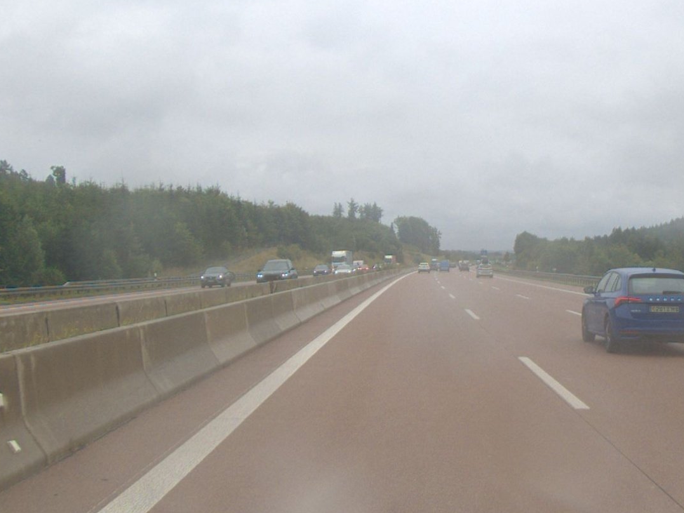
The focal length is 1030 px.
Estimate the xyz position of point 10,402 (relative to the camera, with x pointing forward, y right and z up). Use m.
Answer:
(7.60, -2.36, -1.00)

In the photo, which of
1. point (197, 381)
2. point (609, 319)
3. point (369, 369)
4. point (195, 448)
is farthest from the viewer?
point (609, 319)

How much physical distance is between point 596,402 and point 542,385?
4.76 feet

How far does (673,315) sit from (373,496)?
10317mm

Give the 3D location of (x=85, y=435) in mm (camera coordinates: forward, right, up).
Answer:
(8626, -2090, -1393)

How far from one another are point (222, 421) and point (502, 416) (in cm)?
275

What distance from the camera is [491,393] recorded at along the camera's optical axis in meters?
12.0

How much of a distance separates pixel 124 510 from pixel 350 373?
308 inches

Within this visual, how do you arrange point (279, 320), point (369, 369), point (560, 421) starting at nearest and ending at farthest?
point (560, 421) < point (369, 369) < point (279, 320)

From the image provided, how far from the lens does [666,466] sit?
7.62m

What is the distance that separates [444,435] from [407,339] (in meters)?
11.4

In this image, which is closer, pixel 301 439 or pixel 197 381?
pixel 301 439

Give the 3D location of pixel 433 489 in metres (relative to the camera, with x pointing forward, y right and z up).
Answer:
(6.89, 0.62, -1.50)

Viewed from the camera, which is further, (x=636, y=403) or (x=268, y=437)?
(x=636, y=403)

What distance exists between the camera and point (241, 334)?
56.7ft

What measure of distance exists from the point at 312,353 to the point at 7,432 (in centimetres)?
972

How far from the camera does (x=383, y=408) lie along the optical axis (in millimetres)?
10806

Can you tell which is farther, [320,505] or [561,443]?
[561,443]

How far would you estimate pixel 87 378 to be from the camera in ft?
30.6

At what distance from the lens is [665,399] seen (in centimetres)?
1146

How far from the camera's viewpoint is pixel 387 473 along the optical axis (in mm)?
7416

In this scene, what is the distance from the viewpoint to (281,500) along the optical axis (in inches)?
261

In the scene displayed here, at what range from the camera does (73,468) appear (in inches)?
300
